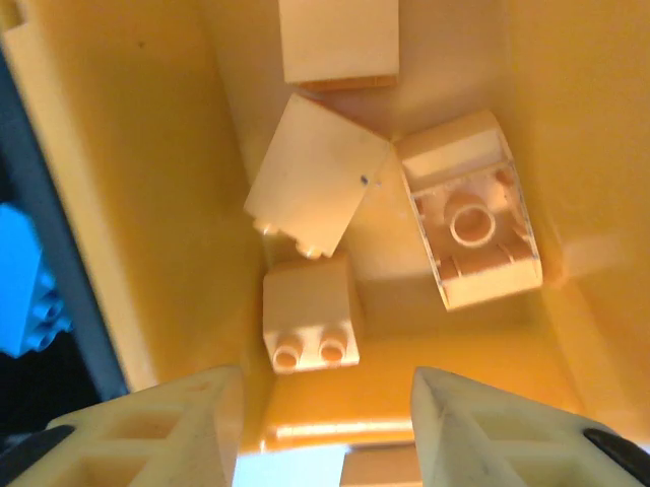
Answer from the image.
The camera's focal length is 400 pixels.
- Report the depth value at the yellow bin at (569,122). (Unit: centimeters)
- 9.8 cm
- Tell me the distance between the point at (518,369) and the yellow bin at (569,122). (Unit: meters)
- 0.081 m
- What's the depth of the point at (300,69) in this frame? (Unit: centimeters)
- 11.0 cm
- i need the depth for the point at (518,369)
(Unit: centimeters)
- 13.4 cm
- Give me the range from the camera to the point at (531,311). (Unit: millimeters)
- 149 mm
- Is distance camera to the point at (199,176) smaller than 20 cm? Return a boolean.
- true
